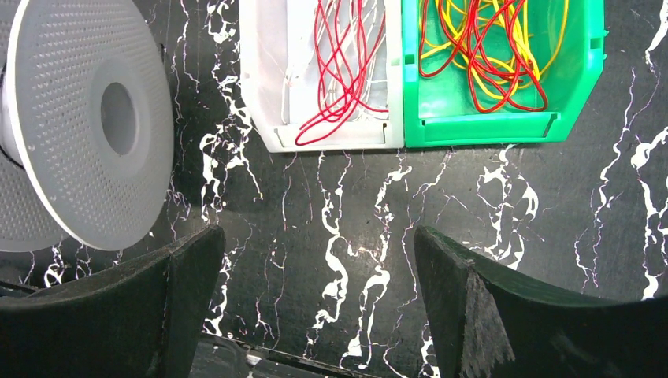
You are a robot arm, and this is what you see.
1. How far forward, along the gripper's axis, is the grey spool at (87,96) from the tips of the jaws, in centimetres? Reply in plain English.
Along the tool axis, the grey spool at (87,96) sits beyond the tool tip by 10.3 cm.
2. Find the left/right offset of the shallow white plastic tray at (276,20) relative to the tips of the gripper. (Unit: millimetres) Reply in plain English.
The horizontal offset in the image from the tool tip to the shallow white plastic tray at (276,20) is 40 mm to the left.
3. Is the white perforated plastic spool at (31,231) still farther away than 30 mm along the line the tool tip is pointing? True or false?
true
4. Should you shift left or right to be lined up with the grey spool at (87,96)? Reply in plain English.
Relative to the gripper, the grey spool at (87,96) is on the left.
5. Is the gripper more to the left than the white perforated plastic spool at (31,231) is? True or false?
false
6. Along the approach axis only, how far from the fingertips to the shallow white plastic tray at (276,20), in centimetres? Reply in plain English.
Moving straight along its axis, the tool tip reaches the level of the shallow white plastic tray at (276,20) after 22.5 cm.
